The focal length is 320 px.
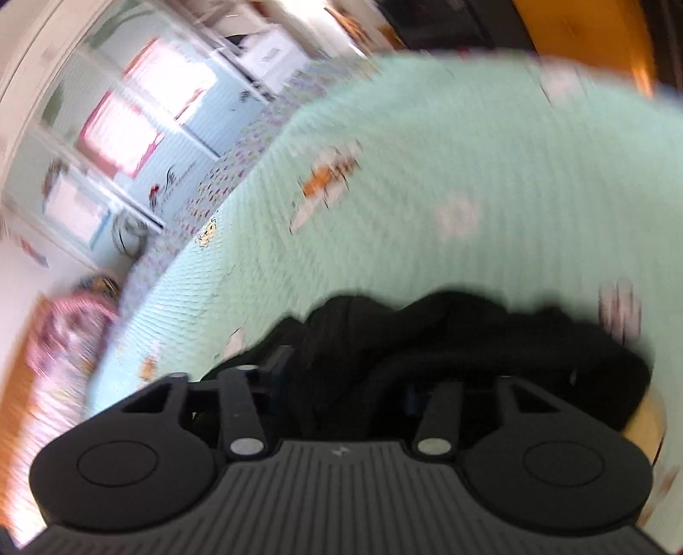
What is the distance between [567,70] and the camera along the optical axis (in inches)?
8.46

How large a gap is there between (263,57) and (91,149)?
1.45 m

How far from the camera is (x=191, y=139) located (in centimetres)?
198.0

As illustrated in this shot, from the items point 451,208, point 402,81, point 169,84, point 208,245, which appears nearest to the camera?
point 451,208

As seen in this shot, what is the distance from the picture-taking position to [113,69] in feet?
4.71

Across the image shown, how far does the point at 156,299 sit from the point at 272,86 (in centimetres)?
181.7

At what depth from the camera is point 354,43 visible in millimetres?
3516

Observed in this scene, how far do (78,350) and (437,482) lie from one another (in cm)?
161.9

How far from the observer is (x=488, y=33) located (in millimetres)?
745

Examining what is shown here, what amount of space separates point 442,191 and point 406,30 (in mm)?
1405

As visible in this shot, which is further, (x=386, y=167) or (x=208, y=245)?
(x=208, y=245)

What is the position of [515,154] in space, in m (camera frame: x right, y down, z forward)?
(0.155, -0.111, 0.240)

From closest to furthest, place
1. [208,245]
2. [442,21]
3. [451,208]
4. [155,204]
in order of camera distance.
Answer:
[451,208] → [208,245] → [442,21] → [155,204]

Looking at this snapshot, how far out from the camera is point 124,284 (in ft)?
5.06

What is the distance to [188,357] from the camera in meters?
0.47

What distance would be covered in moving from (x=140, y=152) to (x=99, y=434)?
8.267ft

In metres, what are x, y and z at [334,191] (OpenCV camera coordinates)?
(-0.013, -0.118, 0.426)

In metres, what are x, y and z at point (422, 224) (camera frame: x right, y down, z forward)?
(0.072, -0.048, 0.280)

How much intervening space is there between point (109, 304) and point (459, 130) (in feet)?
5.65

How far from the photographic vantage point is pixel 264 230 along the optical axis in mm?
514

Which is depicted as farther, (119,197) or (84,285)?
(119,197)

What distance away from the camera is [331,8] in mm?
3248

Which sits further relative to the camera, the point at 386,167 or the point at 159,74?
the point at 159,74
